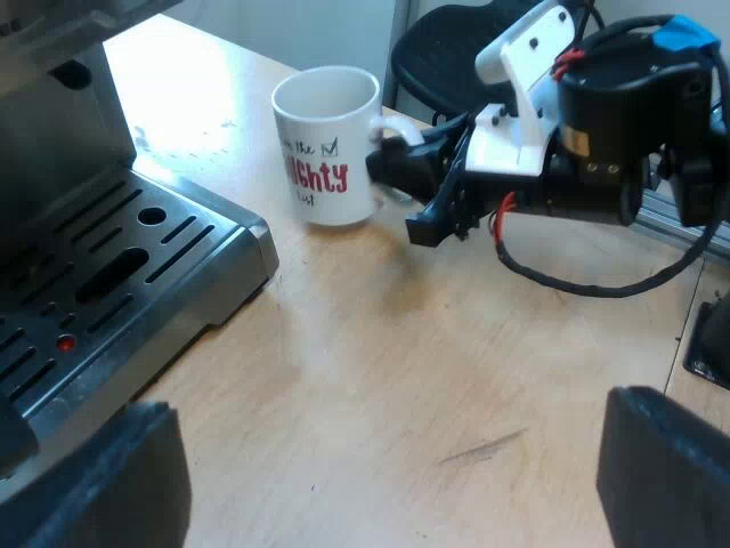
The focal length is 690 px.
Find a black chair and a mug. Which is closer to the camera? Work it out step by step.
Black chair: at (456, 46), depth ≈ 113.1 cm
Mug: at (325, 143), depth ≈ 48.7 cm
Comparison: 48.7 < 113.1
Closer to the camera: mug
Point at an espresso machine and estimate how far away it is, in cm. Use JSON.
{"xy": [69, 126], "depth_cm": 45.3}
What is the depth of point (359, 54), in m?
1.471
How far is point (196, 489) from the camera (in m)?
0.408
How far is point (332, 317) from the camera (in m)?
0.509
